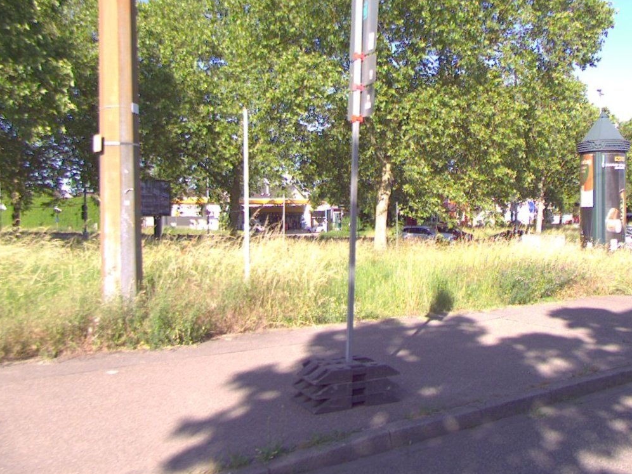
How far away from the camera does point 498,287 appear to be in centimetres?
1142

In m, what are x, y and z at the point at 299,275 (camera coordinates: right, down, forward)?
(-0.23, 0.53, 9.12)

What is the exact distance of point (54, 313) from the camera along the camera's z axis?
693 cm

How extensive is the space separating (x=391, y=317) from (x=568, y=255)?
6874 mm

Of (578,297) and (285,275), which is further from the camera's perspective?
(578,297)

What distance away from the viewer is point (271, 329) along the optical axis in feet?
26.7

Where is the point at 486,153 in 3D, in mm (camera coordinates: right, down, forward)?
(7671, -3579, 27960)

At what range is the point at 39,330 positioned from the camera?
22.0 ft

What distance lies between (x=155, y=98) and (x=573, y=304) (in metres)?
25.5

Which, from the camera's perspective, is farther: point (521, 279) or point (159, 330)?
point (521, 279)

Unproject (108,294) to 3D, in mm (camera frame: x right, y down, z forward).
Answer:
(-2400, 637, 7401)

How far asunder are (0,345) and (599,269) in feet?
37.2

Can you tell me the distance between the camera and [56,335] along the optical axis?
22.3 feet

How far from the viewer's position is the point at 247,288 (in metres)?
8.26

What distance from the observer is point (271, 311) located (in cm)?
854

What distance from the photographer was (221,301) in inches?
309

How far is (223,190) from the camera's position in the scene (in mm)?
40362

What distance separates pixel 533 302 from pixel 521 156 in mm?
21061

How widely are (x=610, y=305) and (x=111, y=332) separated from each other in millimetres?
8390

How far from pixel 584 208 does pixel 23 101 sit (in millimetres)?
17512

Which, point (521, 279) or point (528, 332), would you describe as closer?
point (528, 332)

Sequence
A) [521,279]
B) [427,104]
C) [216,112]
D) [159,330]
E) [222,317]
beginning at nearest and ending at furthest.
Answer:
[159,330]
[222,317]
[521,279]
[427,104]
[216,112]

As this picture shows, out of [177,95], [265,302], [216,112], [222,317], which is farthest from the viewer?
[216,112]
